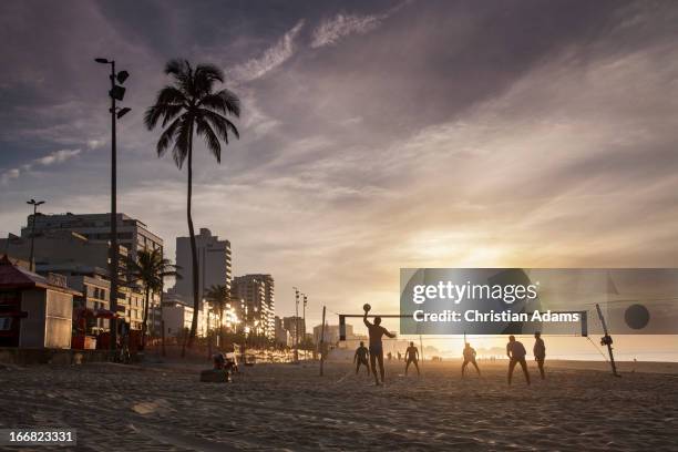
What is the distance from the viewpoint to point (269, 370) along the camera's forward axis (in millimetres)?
32938

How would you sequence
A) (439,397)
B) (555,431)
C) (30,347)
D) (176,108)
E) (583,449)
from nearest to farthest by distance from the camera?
(583,449)
(555,431)
(439,397)
(30,347)
(176,108)

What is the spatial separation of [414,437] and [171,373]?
17.5 meters

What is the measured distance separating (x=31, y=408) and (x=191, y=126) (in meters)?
33.6

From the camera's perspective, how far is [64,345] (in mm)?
26188

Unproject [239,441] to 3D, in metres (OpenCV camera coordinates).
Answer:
(-1.06, 2.31, 7.01)

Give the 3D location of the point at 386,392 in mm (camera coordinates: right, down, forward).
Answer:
(1065, 3772, 14805)

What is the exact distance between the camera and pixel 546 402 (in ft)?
40.9

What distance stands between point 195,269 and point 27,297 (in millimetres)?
14936

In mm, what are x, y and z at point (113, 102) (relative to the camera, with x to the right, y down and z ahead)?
(-9830, -5386, 28531)

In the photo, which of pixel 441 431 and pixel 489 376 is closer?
pixel 441 431

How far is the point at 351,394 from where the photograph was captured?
1403 cm

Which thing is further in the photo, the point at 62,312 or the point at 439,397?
the point at 62,312

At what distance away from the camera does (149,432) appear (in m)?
7.44

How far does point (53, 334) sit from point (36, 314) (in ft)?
3.75

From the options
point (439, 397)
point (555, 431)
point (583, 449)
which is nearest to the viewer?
point (583, 449)

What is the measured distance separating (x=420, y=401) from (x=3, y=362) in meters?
15.2

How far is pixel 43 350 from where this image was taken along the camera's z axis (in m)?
23.2

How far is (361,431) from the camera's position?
25.9 ft

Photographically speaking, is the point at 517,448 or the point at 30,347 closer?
the point at 517,448

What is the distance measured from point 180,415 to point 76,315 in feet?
85.6

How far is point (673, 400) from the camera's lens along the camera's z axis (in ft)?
44.1

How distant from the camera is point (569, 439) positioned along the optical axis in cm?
744
